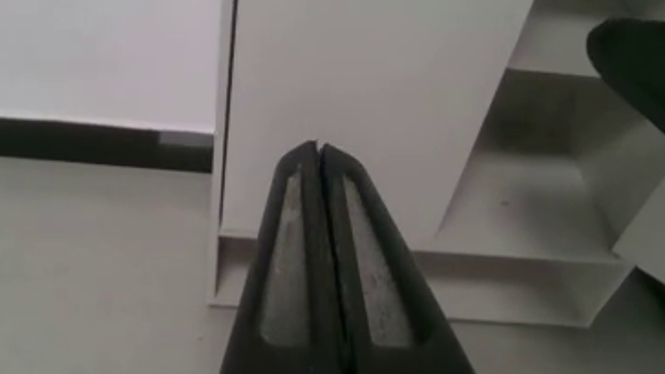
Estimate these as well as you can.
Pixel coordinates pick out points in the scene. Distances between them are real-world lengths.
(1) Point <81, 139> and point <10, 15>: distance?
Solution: 8.2 in
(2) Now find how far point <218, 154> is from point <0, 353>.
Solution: 14.7 in
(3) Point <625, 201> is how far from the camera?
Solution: 31.2 in
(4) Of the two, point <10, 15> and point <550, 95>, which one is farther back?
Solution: Point <550, 95>
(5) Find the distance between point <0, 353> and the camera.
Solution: 26.5 in
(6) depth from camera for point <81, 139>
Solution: 35.1 in
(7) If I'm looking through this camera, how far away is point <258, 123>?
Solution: 23.2 in
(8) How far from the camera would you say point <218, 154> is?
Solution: 23.9 in
